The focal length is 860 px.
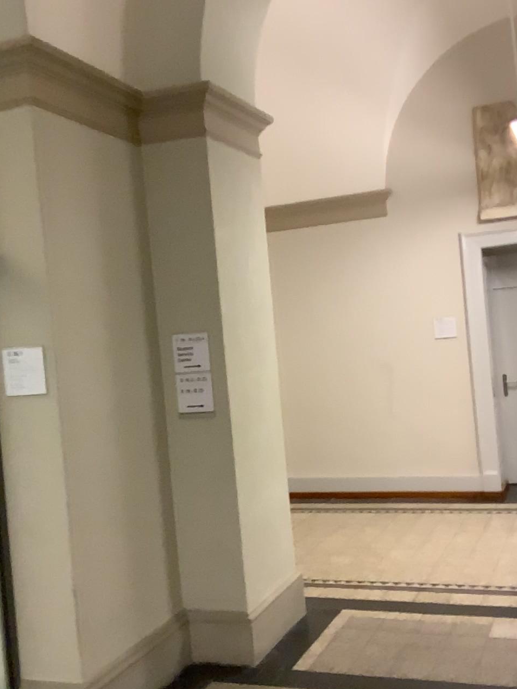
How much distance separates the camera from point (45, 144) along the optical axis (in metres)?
3.81

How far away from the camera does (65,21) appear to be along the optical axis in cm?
399

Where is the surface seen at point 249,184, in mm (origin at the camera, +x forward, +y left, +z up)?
(4875, 51, 904)

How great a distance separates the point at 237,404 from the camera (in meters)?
4.69

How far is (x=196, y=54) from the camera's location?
176 inches

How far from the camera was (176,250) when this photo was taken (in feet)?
14.7

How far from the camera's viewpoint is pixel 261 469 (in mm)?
4864

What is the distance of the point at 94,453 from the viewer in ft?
12.8

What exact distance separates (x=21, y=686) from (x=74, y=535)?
2.34ft

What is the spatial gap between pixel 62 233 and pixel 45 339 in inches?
19.4

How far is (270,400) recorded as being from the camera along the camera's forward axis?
4.98m

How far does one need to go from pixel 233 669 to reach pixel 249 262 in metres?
2.20

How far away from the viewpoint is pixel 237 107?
465cm

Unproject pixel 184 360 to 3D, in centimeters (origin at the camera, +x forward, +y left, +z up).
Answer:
(446, 39, -8)

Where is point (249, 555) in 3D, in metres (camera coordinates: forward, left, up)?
(4.63, 0.05, -1.14)

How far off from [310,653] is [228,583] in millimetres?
547
